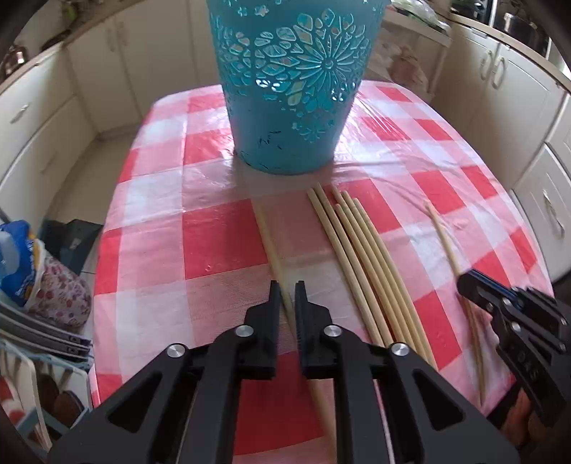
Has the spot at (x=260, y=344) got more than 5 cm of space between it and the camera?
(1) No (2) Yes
2
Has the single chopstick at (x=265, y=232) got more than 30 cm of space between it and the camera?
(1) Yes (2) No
2
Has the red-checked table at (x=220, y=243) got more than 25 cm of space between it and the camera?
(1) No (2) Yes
1
